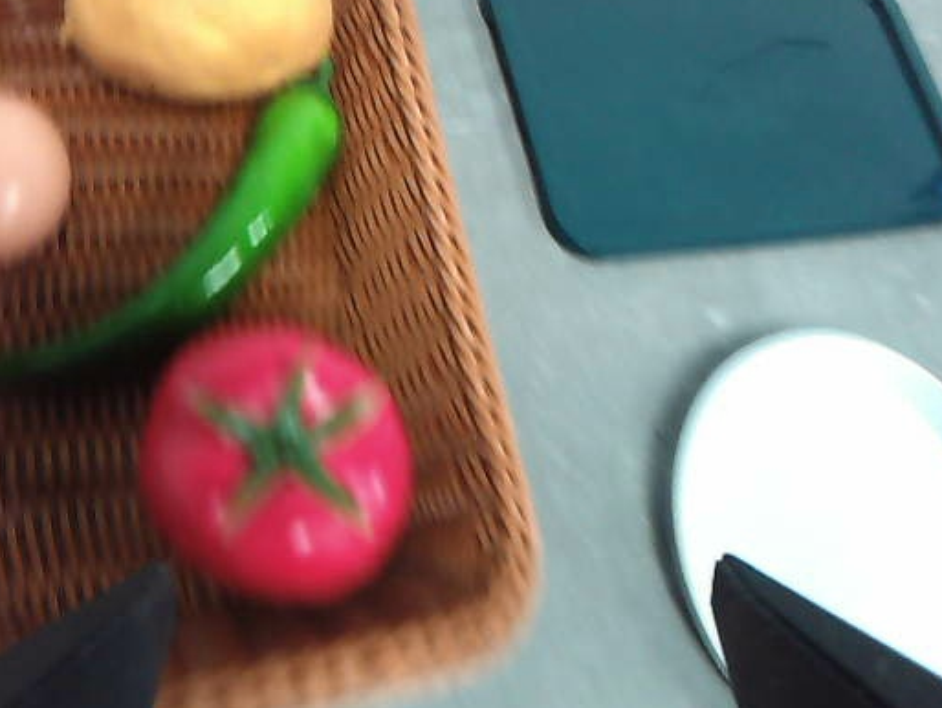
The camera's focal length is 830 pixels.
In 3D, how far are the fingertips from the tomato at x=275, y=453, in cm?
11.6
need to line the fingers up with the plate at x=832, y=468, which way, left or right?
right
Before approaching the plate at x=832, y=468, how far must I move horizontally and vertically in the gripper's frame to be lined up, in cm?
right 17.4, down 9.8
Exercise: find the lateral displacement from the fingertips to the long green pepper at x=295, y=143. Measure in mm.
left 56
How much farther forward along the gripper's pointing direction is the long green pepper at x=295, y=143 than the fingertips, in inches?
8.3
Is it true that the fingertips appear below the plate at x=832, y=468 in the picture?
Yep.
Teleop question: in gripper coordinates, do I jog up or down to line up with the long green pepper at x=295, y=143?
up
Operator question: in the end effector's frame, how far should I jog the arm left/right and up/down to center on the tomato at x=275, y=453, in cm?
left 4.8, down 2.7
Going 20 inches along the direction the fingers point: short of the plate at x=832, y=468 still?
Nope.
